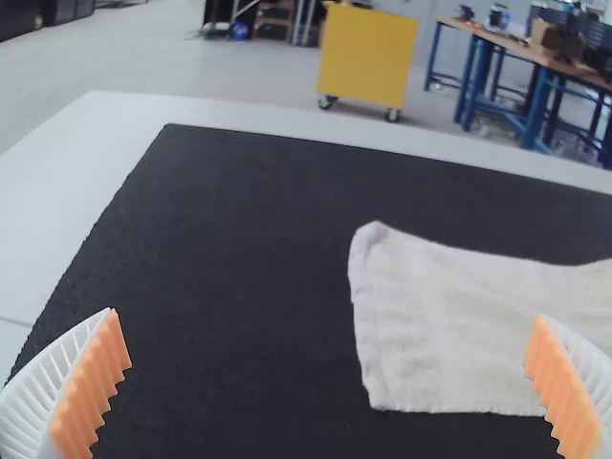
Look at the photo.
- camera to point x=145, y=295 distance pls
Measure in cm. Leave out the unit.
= 43.3
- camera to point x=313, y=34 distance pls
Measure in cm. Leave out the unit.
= 637.6
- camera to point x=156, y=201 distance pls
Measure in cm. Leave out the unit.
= 58.8
